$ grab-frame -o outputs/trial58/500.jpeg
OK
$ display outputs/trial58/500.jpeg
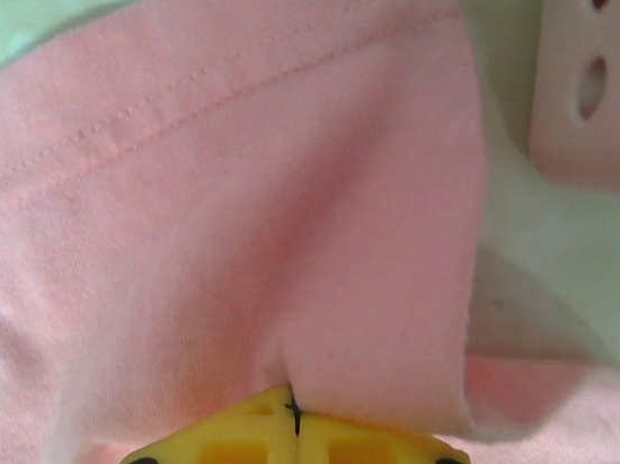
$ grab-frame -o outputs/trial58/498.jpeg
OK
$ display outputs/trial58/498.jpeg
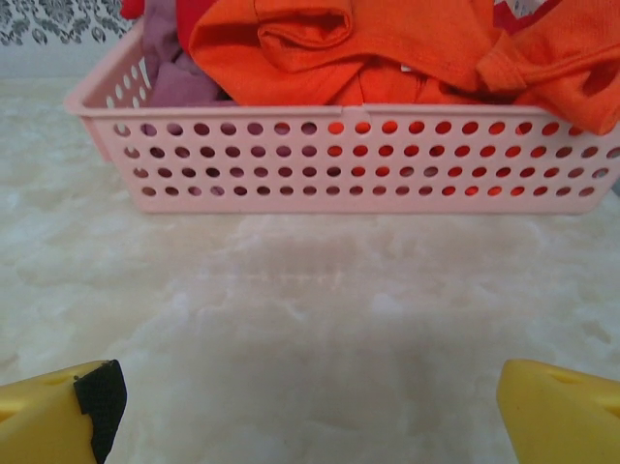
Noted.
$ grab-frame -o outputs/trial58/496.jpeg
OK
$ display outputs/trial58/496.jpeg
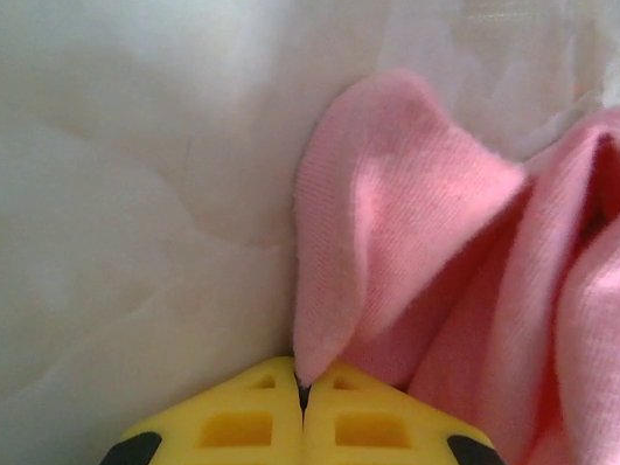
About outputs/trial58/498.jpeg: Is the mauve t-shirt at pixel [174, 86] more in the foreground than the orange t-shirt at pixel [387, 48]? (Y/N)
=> N
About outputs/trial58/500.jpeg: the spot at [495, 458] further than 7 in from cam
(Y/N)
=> N
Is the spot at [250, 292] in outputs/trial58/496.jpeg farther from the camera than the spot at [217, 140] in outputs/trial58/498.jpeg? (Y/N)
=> N
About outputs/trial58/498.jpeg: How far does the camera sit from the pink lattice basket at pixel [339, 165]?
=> 8.8 in
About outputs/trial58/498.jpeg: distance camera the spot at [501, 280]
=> 8.6 in
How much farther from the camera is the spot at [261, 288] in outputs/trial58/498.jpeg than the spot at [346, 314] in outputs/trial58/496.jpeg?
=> 5.5 in
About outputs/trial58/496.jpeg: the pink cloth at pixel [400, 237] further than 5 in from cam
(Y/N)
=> N
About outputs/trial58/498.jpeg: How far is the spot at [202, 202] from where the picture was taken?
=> 9.8 in
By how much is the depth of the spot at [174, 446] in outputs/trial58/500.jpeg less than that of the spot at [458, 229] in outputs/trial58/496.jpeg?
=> 0.9 in
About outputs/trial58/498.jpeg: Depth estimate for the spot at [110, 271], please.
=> 8.9 in
